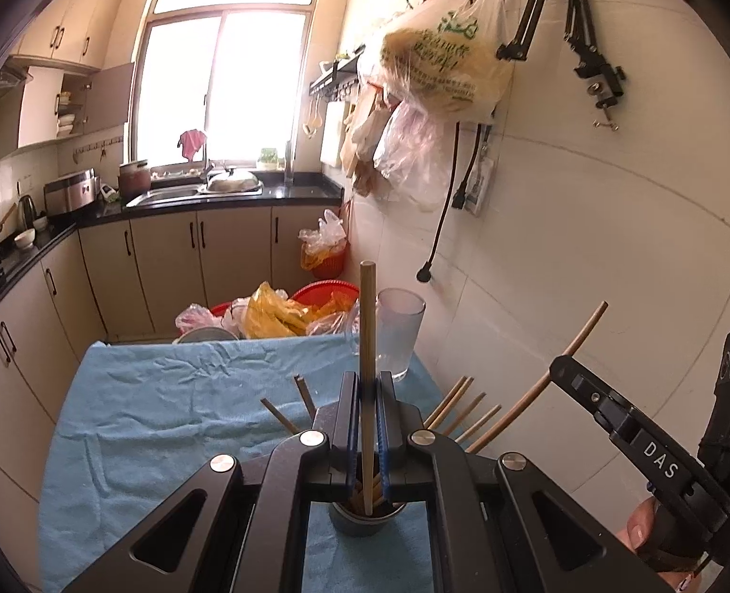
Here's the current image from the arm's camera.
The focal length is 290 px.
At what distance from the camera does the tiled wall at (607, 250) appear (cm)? The tiled wall at (607, 250) sits about 28.8 centimetres away.
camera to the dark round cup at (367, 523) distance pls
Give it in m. It's about 0.217 metres away.
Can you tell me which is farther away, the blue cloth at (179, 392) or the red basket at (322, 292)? The red basket is the farther one.
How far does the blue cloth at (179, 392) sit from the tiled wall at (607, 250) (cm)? Somewhere around 68.2 centimetres.
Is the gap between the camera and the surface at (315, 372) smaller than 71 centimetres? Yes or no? yes
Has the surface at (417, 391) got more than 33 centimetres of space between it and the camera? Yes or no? yes
